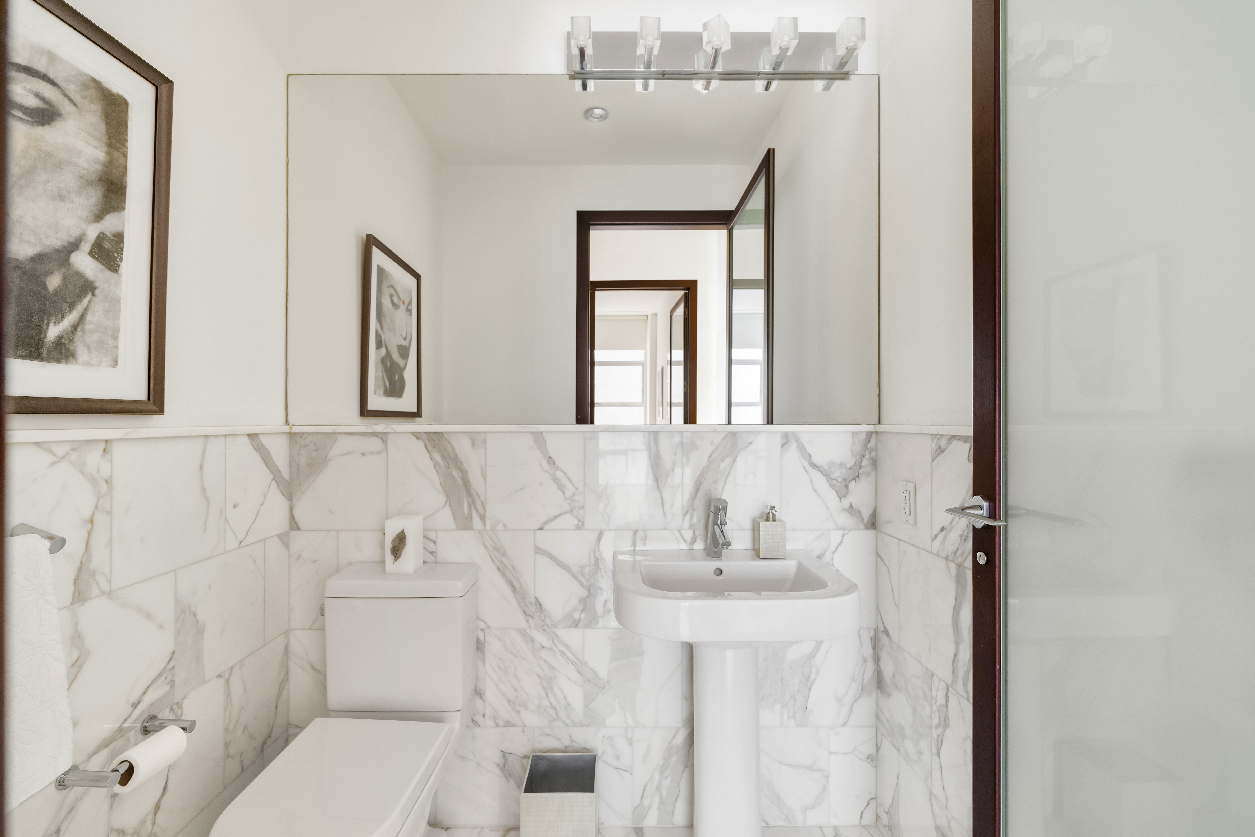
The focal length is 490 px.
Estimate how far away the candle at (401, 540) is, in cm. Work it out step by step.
Edges: (403, 515), (403, 573)
True size ≈ 16.9 cm
Size in pixels = 573 - 515 = 58 px
Distance = focal length · true size / size in pixels = 490 · 16.9 / 58 = 142.8 cm
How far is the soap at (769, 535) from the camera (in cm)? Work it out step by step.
Edges: (770, 504), (770, 559)
True size ≈ 16.1 cm
Size in pixels = 559 - 504 = 55 px
Distance = focal length · true size / size in pixels = 490 · 16.1 / 55 = 143.4 cm
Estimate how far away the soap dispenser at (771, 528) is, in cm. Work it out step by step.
Edges: (769, 505), (770, 559)
True size ≈ 16.0 cm
Size in pixels = √((770 - 769)² + (559 - 505)²) = 54 px
Distance = focal length · true size / size in pixels = 490 · 16.0 / 54 = 145.2 cm
